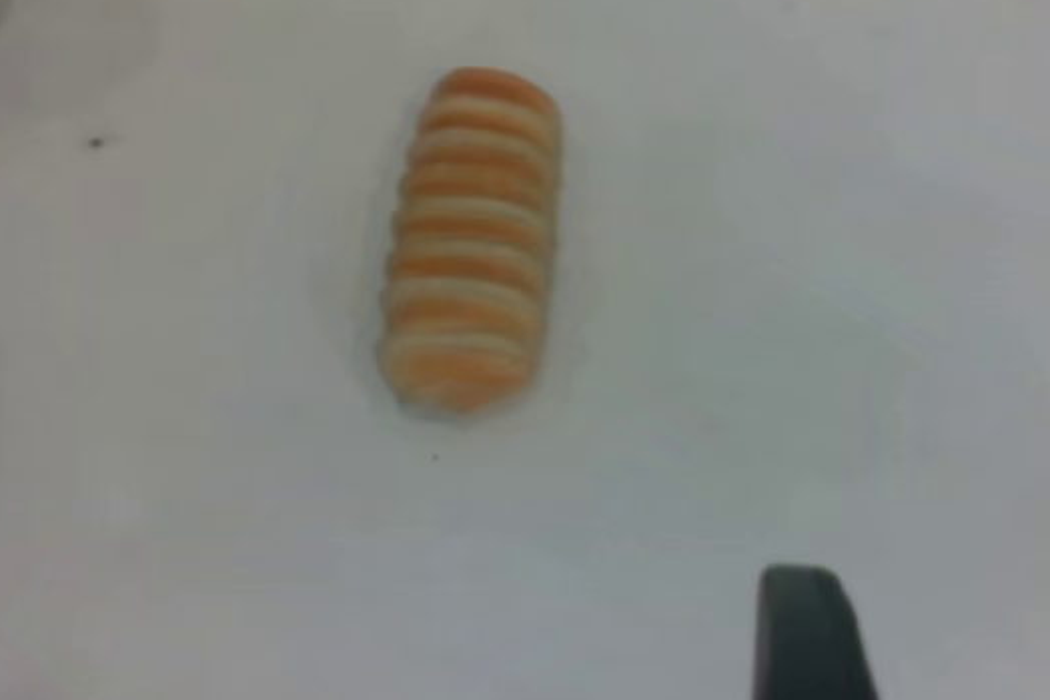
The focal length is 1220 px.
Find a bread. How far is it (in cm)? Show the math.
Position in the image: (471, 241)
Edges: (452, 413), (495, 69)
Span in the image = √((495 - 452)² + (413 - 69)²) = 347 px
Real span ≈ 14.2 cm
Distance from the camera = focal length × real span / span in the image = 1220 × 14.2 / 347 = 49.9 cm
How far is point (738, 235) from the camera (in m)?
0.519
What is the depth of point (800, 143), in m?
0.543
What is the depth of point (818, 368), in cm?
49.8
